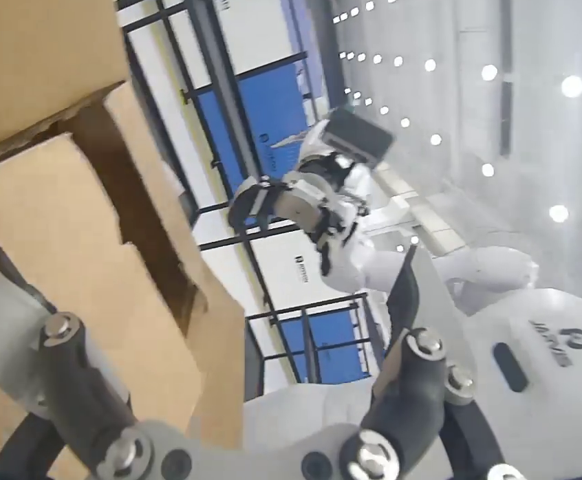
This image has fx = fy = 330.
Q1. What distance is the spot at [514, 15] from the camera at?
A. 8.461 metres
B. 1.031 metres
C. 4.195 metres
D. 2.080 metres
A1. C. 4.195 metres

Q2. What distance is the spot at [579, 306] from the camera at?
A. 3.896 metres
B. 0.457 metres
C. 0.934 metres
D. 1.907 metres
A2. B. 0.457 metres

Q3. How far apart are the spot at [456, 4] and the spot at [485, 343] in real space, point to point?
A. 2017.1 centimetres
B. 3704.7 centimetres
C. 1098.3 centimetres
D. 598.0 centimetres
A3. D. 598.0 centimetres

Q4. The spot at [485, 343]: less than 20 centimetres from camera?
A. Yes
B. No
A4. B. No

